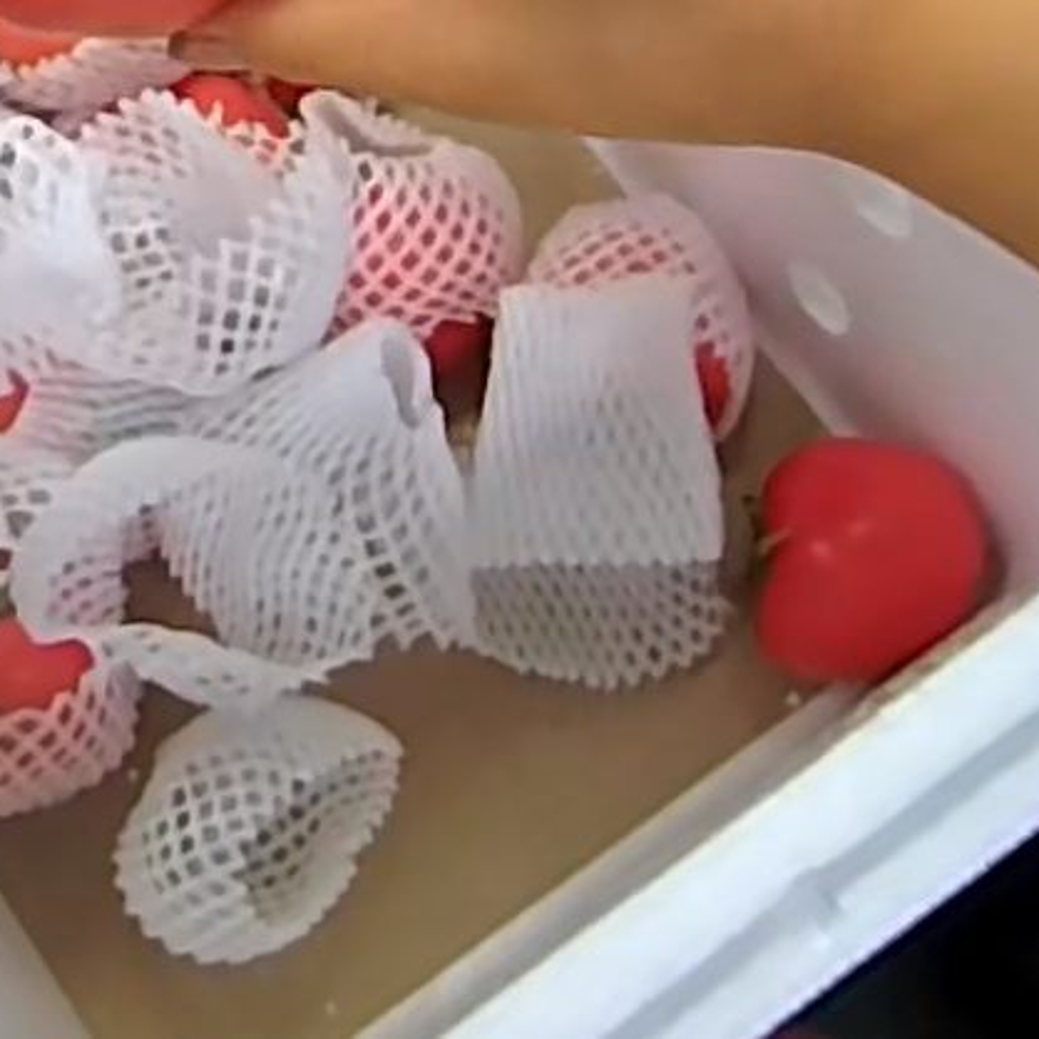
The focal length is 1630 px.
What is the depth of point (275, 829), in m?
0.428
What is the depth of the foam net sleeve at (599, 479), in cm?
47.4
